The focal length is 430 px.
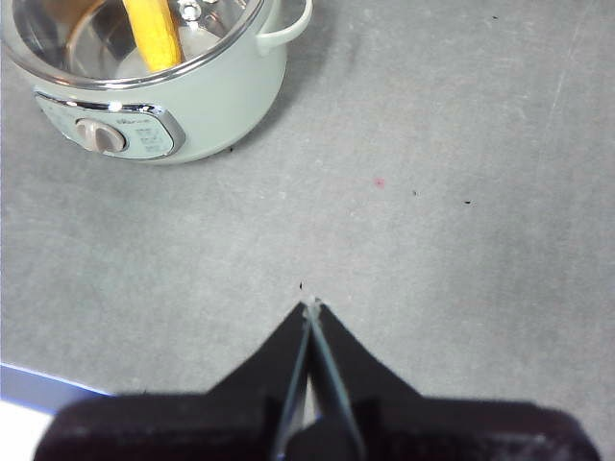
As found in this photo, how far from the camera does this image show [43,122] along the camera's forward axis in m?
0.464

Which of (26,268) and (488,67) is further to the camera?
(488,67)

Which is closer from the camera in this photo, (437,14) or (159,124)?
(159,124)

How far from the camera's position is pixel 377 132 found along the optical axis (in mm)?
461

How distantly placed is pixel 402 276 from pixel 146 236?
0.249 metres

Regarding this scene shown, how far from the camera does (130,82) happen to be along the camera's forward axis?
318 mm

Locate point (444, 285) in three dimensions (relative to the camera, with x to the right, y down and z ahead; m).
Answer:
(0.120, 0.053, 0.404)

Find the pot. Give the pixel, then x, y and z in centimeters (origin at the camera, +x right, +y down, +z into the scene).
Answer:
(192, 106), at (-10.0, -10.1, 35.5)

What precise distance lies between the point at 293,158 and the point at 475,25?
0.274m

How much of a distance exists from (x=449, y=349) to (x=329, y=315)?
30.0 cm

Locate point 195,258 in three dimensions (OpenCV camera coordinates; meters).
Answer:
(-0.115, 0.029, 0.415)

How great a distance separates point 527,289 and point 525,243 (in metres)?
0.045

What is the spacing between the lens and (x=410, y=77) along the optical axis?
0.485 metres

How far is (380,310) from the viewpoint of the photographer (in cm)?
39.7

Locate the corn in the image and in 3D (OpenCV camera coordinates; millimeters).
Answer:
(153, 34), at (-150, -182, 405)

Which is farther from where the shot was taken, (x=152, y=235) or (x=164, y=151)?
(x=152, y=235)

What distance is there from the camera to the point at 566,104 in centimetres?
47.3

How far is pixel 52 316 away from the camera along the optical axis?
1.299ft

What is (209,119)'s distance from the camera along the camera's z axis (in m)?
0.378
